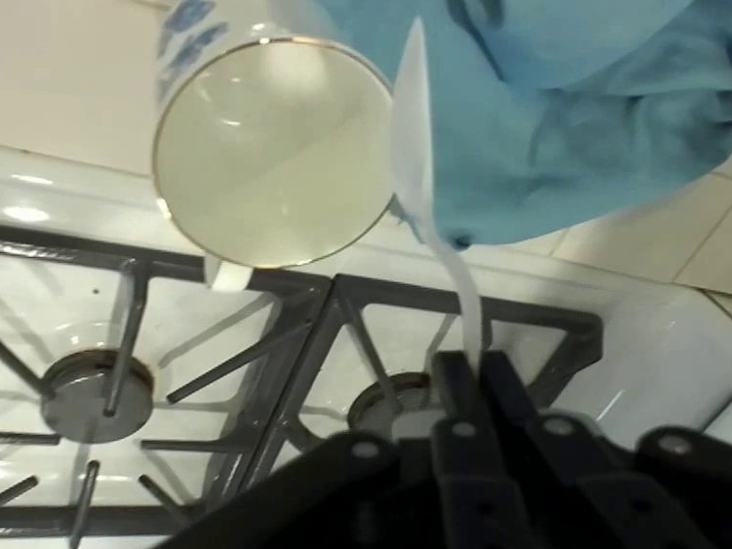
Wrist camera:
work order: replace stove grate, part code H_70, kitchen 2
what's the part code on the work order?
H_70
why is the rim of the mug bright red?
it isn't, the rim is gold
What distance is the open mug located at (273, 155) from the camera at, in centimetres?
Approximately 24.8 centimetres
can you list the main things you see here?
mug, spoon, cloth, gas stove, tiles, gripper
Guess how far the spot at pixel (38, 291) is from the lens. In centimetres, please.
Approximately 40.9 centimetres
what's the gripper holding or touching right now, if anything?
it's holding a white spoon by the handle.
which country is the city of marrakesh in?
morocco
